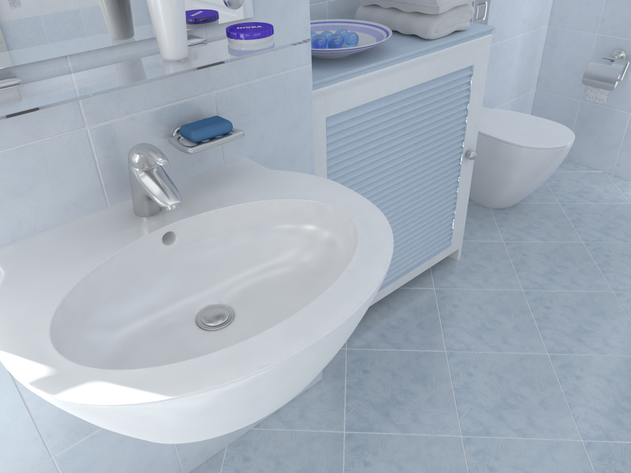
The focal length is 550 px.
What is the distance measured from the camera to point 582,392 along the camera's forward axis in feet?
5.48

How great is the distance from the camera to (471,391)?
1688 mm

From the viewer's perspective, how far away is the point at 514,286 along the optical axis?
211 cm

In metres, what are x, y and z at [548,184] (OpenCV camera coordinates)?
(1.18, -0.26, 2.77)

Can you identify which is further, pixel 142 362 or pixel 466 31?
pixel 466 31

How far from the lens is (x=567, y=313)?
6.45 ft

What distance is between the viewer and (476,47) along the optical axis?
1.74 m

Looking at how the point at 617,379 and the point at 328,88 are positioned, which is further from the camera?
the point at 617,379

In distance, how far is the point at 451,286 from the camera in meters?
2.12

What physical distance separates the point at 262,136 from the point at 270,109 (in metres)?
0.06

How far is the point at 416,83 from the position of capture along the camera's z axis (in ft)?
5.30

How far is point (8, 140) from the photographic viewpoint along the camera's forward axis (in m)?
0.85

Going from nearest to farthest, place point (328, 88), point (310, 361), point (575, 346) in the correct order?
point (310, 361)
point (328, 88)
point (575, 346)

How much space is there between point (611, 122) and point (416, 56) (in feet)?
5.49

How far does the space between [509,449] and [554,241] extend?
3.69 feet

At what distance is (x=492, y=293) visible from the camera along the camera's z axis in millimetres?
2074

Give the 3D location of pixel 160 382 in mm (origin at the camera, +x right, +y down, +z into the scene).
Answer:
(-186, 176, 657)

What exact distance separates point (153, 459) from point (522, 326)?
1.28 meters

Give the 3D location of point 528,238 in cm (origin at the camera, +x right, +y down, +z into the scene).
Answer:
(93, 1, 238)

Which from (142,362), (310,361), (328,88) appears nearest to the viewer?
(310,361)

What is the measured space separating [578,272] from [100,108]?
75.0 inches

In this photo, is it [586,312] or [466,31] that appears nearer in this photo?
[466,31]

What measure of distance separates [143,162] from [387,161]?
93 centimetres
